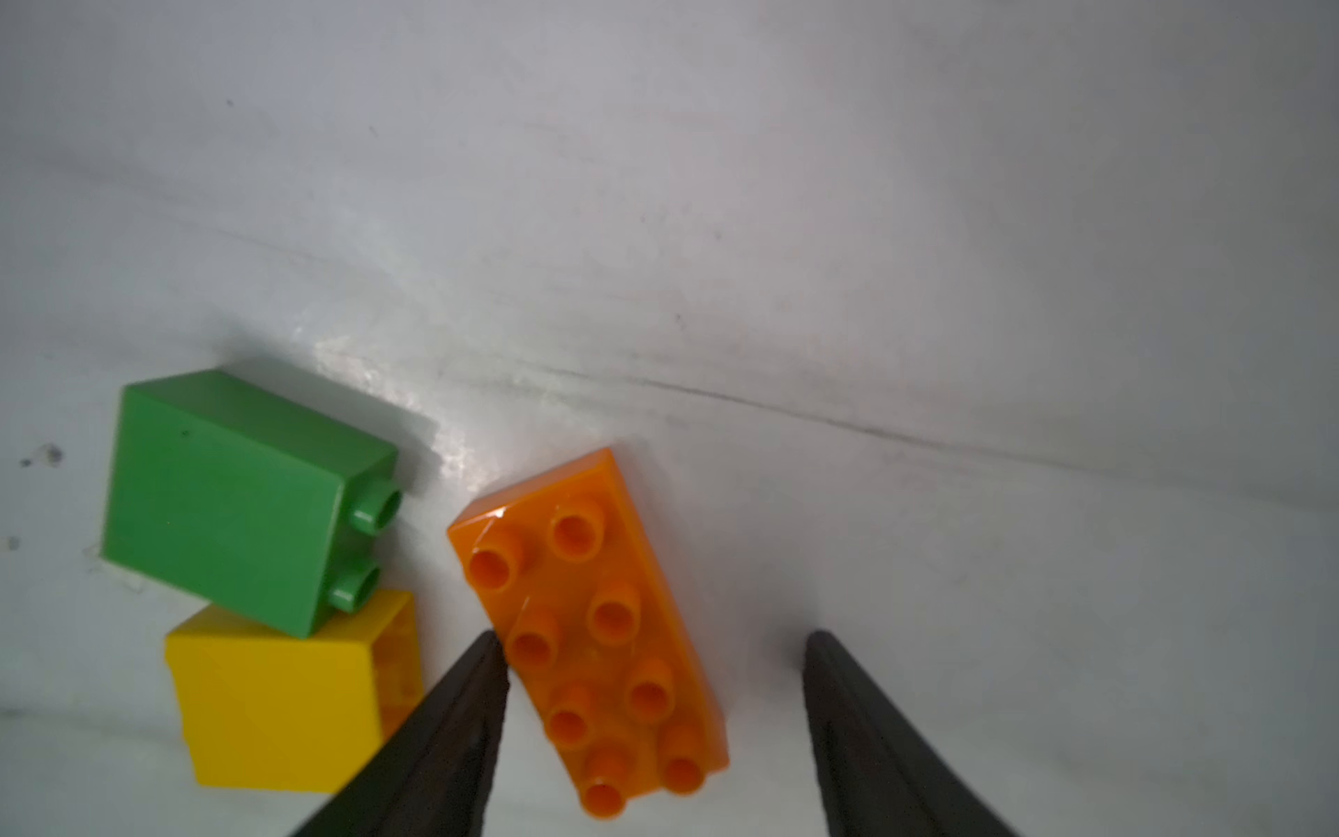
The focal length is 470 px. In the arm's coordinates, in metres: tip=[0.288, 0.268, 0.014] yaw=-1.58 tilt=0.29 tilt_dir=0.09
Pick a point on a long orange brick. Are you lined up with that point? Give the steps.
Long orange brick: at (586, 630)
Spot straight below the gripper: (657, 668)
Gap right in the picture ~ -0.013 m
Gap up in the picture ~ 0.013 m
Picture right, in the arm's axes = (cos(yaw), sin(yaw)) = (cos(-1.58), sin(-1.58)) = (-0.009, -1.000)
Picture up, in the arm's axes = (-sin(yaw), cos(yaw)) = (1.000, -0.009)
Move = gap right * picture right + gap up * picture up = -0.013 * (-0.009, -1.000) + 0.013 * (1.000, -0.009) = (0.013, 0.013) m
Goal = tip + move = (0.288, 0.268) + (0.013, 0.013) = (0.301, 0.281) m
Length of the move = sqrt(0.013**2 + 0.013**2) = 0.018 m
Lined up (within 0.02 m)? 0.018 < 0.02, so yes
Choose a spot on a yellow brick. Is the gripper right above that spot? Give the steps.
Yellow brick: at (283, 695)
Spot straight below the gripper: (657, 668)
Gap right in the picture ~ -0.069 m
Gap up in the picture ~ 0.000 m
Picture right, in the arm's axes = (cos(yaw), sin(yaw)) = (cos(-1.58), sin(-1.58)) = (-0.009, -1.000)
Picture up, in the arm's axes = (-sin(yaw), cos(yaw)) = (1.000, -0.009)
Move = gap right * picture right + gap up * picture up = -0.069 * (-0.009, -1.000) + 0.000 * (1.000, -0.009) = (0.001, 0.069) m
Goal = tip + move = (0.288, 0.268) + (0.001, 0.069) = (0.289, 0.337) m
Length of the move = sqrt(0.001**2 + 0.069**2) = 0.069 m
Lined up (within 0.02 m)? 0.069 >= 0.02, so no
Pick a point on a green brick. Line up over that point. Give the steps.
Green brick: at (240, 499)
Spot straight below the gripper: (657, 668)
Gap right in the picture ~ -0.070 m
Gap up in the picture ~ 0.036 m
Picture right, in the arm's axes = (cos(yaw), sin(yaw)) = (cos(-1.58), sin(-1.58)) = (-0.009, -1.000)
Picture up, in the arm's axes = (-sin(yaw), cos(yaw)) = (1.000, -0.009)
Move = gap right * picture right + gap up * picture up = -0.070 * (-0.009, -1.000) + 0.036 * (1.000, -0.009) = (0.037, 0.070) m
Goal = tip + move = (0.288, 0.268) + (0.037, 0.070) = (0.325, 0.338) m
Length of the move = sqrt(0.037**2 + 0.070**2) = 0.079 m
Already lined up (within 0.02 m)? 0.079 >= 0.02, so no
